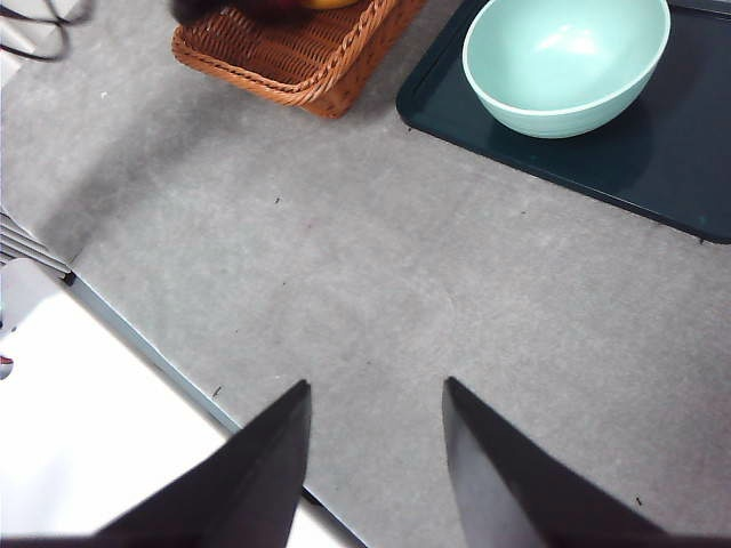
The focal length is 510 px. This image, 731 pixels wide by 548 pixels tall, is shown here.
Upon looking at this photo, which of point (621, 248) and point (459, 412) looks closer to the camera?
point (459, 412)

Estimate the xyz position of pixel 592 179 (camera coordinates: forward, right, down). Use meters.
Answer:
(0.335, 0.141, -0.060)

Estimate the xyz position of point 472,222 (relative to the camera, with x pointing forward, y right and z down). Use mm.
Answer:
(357, 68, -35)

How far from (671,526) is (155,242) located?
0.423 metres

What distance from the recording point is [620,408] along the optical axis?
281mm

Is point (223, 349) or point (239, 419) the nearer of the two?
point (239, 419)

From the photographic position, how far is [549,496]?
0.242ft

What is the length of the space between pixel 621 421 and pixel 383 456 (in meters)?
0.137

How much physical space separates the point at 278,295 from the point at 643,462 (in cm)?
25.8

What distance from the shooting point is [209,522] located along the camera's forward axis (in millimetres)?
69

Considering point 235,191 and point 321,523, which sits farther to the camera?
point 235,191

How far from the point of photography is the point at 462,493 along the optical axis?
0.339 ft

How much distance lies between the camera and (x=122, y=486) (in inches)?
14.57

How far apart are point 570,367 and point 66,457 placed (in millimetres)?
374

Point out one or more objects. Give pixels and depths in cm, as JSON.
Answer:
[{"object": "basket", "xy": [298, 51], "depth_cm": 47.5}]

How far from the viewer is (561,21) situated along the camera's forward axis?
36.7 cm

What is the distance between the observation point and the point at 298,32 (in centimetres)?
48.5

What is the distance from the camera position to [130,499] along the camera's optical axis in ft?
1.194
